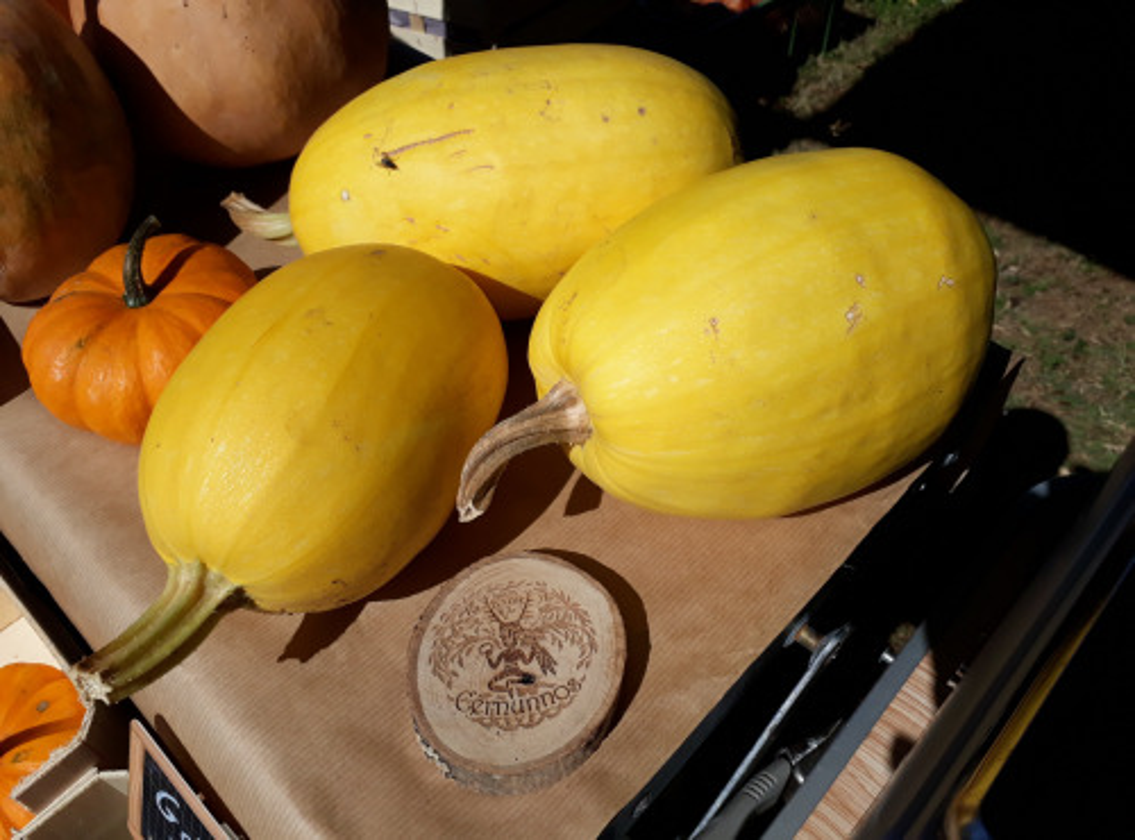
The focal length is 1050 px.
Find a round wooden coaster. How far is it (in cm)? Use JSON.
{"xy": [516, 673], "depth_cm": 42.8}
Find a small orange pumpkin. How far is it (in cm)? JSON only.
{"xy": [128, 328], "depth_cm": 51.9}
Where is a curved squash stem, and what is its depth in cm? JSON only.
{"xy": [157, 634], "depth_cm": 40.9}
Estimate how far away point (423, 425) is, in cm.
43.1
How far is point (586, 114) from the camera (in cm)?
47.9
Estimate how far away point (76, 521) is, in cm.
51.7
